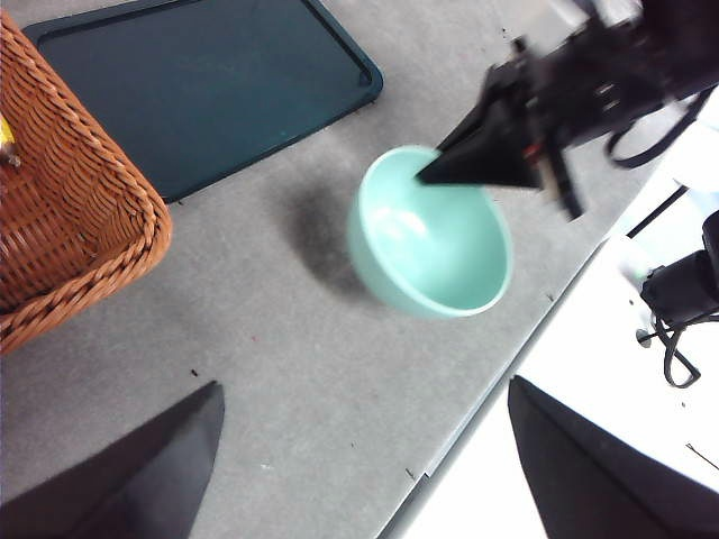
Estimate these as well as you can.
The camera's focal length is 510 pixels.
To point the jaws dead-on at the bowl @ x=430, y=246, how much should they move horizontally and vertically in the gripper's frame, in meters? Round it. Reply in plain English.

Go 0.05 metres right and 0.05 metres down.

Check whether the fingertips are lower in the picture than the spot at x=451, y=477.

No.

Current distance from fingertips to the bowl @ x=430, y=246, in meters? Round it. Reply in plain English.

About 0.29 metres from the bowl.

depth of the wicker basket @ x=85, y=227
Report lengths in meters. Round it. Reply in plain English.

It's 0.31 metres away.

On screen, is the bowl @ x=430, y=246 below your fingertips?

No.

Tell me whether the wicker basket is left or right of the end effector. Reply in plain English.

From what I can see, left.

